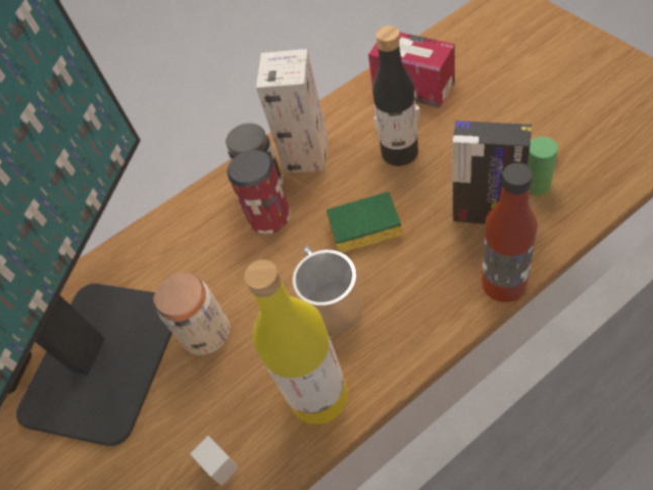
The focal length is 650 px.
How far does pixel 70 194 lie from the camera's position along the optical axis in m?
0.799

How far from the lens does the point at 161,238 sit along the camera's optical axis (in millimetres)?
1016

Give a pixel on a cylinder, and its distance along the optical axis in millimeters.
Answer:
(542, 164), 888 millimeters

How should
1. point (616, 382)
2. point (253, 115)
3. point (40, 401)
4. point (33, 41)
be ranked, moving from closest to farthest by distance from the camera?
point (616, 382), point (33, 41), point (40, 401), point (253, 115)

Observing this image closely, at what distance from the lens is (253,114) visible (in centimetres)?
211.5

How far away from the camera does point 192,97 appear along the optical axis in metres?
2.209

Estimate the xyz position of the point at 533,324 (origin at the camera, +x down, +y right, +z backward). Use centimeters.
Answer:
(19.1, 49.9, -155.8)

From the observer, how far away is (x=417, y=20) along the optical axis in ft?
7.360

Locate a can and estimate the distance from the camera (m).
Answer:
[259,191], 0.902 m

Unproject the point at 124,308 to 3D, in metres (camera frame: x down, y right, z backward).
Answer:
(0.091, -0.288, -0.943)

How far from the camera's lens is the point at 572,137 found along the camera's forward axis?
0.995 m

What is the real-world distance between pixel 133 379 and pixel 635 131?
2.683ft

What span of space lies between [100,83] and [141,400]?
0.410m

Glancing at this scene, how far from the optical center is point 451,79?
1.078 meters

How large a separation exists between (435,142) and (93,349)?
59.4 centimetres

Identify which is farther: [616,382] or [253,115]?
[253,115]

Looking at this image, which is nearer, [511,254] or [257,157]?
[511,254]

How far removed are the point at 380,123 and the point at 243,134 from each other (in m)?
0.201

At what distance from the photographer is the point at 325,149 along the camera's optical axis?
104.9 centimetres

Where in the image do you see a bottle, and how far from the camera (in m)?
(295, 348), 0.649 m
